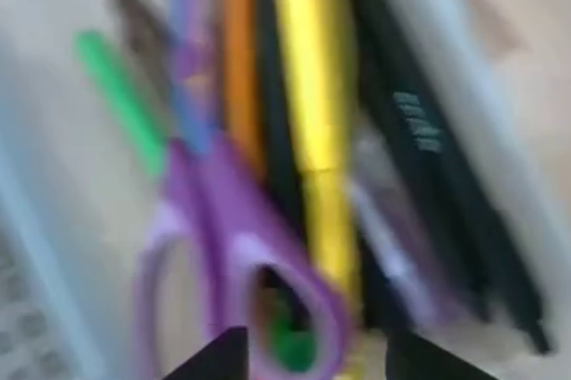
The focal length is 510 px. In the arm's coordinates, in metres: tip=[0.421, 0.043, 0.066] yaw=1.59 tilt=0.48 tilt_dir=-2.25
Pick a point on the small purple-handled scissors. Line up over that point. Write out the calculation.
Small purple-handled scissors: pixel (216, 215)
Going straight down, the gripper lands at: (340, 334)
Gap right in the image ≈ -0.034 m
Gap up in the image ≈ 0.031 m
Image right, in the arm's axes = (cos(yaw), sin(yaw)) = (cos(1.59), sin(1.59)) = (-0.019, 1.000)
Image up, in the arm's axes = (-sin(yaw), cos(yaw)) = (-1.000, -0.019)
Move = gap right × image right + gap up × image up = -0.034 × (-0.019, 1.000) + 0.031 × (-1.000, -0.019) = (-0.030, -0.035) m
New position = tip + move = (0.421, 0.043) + (-0.030, -0.035) = (0.391, 0.008) m
Length of the move = √((-0.030)² + (-0.035)²) = 0.046 m
Lined up before the move (within 0.02 m)? 0.046 ≥ 0.02, so no
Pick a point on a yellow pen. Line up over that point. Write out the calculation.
Yellow pen: pixel (327, 78)
Going straight down, the gripper lands at: (340, 334)
Gap right in the image ≈ -0.005 m
Gap up in the image ≈ 0.065 m
Image right, in the arm's axes = (cos(yaw), sin(yaw)) = (cos(1.59), sin(1.59)) = (-0.019, 1.000)
Image up, in the arm's axes = (-sin(yaw), cos(yaw)) = (-1.000, -0.019)
Move = gap right × image right + gap up × image up = -0.005 × (-0.019, 1.000) + 0.065 × (-1.000, -0.019) = (-0.065, -0.006) m
New position = tip + move = (0.421, 0.043) + (-0.065, -0.006) = (0.356, 0.037) m
Length of the move = √((-0.065)² + (-0.006)²) = 0.065 m
Lined up before the move (within 0.02 m)? 0.065 ≥ 0.02, so no
